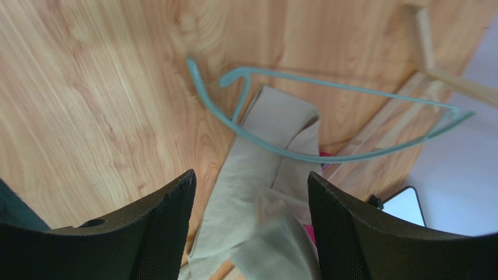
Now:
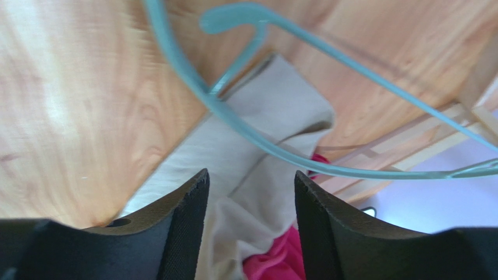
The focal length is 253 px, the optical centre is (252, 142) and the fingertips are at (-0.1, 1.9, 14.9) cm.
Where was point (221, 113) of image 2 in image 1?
[243, 133]
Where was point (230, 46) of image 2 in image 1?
[236, 89]
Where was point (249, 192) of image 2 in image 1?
[282, 183]
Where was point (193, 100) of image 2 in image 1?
[226, 126]
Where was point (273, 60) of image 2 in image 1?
[263, 89]
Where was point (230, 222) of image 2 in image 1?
[272, 202]
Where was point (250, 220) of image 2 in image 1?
[289, 199]
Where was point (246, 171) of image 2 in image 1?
[275, 168]
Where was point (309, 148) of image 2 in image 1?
[314, 139]
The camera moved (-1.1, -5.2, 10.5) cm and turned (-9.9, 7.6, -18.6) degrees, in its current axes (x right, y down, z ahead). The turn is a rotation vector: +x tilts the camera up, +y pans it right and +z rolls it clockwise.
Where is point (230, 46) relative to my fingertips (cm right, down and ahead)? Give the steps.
Same point in image 1: (236, 89)
Lens distortion: small
Without the rotation = (236, 89) rotated by (9.9, -7.6, 18.6) degrees = (227, 33)
Parallax in y = 33 - 46 = -13 px
Pixels from centre = 33 - 142 = -109 px
Depth = (focal length × move down - pixels from centre × move ahead) / parallax = (253 × (-5.2) - (-109) × 10.5) / (-13) = (-1315.6 - (-1144.5)) / (-13) = -171.1 / (-13) = 13.2 cm
Right of the camera = (x - centre x) × depth / focal length = (230 - 252) × 13.2 / 253 = -1.1 cm
Down from the camera = (y - centre y) × depth / focal length = (46 - 142) × 13.2 / 253 = -5.0 cm
From the fingertips = (right, down, depth) - fingertips = (-1.1, -5.0, 13.2) - (-0.1, 1.9, 14.9) = (-1.0, -6.9, -1.7) cm
Between the fingers? no
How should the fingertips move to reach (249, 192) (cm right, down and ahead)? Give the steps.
Same point in image 1: (282, 183)
Lens distortion: small
Without the rotation = (282, 183) rotated by (9.9, -7.6, 18.6) degrees = (241, 141)
Parallax in y = 141 - 192 = -51 px
Pixels from centre = 141 - 142 = -1 px
Depth = (focal length × move down - pixels from centre × move ahead) / parallax = (253 × (-5.2) - (-1) × 10.5) / (-51) = (-1315.6 - (-10.5)) / (-51) = -1305.1 / (-51) = 25.6 cm
Right of the camera = (x - centre x) × depth / focal length = (249 - 252) × 25.6 / 253 = -0.3 cm
Down from the camera = (y - centre y) × depth / focal length = (192 - 142) × 25.6 / 253 = 5.1 cm
From the fingertips = (right, down, depth) - fingertips = (-0.3, 5.1, 25.6) - (-0.1, 1.9, 14.9) = (-0.2, 3.2, 10.7) cm
Between the fingers? no
